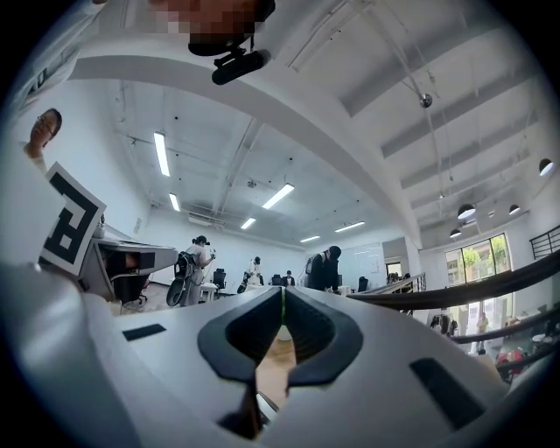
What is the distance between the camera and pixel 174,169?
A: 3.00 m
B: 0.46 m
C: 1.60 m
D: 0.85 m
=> A
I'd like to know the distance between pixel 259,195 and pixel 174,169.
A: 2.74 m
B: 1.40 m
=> A
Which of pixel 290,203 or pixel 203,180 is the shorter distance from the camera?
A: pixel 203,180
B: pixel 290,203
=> A
